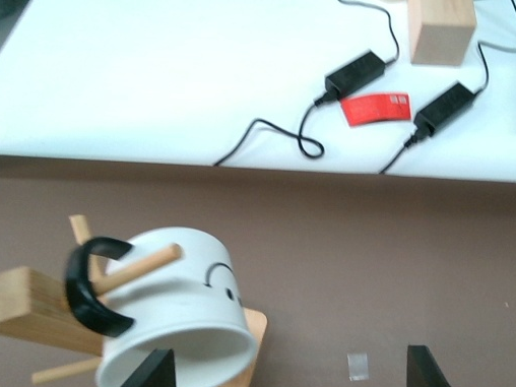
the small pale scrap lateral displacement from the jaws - 6 cm to the right
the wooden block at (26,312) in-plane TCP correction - 13 cm to the left, then 1 cm up
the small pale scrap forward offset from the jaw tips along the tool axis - 31 cm
